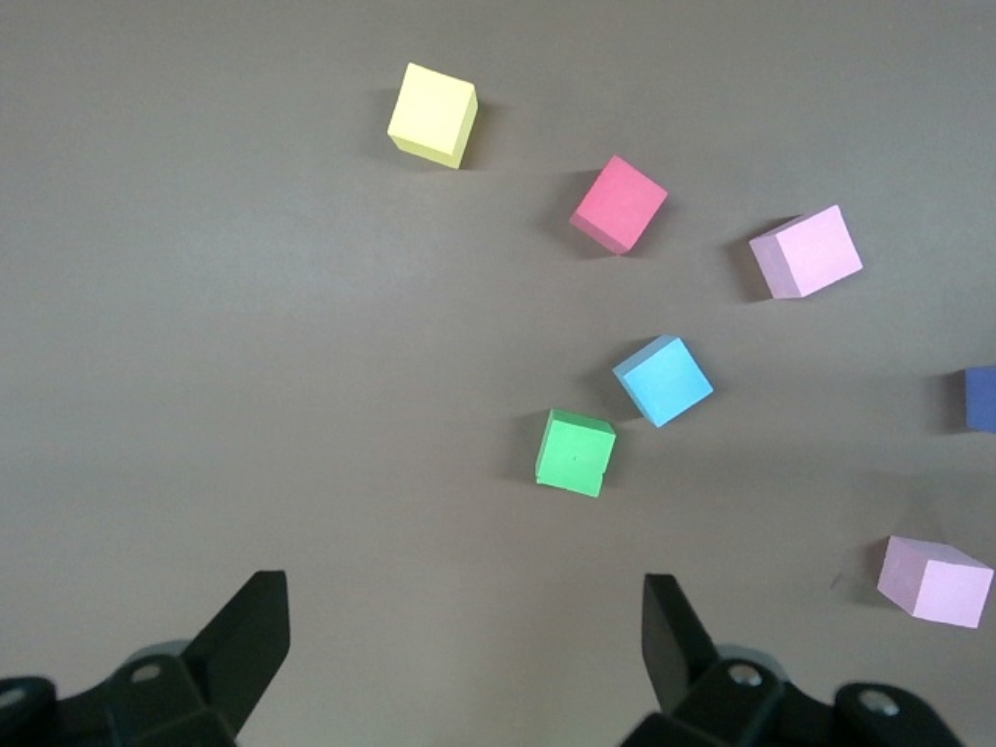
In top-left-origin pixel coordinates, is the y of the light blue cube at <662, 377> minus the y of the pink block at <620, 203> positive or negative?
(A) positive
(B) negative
A
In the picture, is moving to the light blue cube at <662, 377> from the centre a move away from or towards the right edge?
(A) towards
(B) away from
A
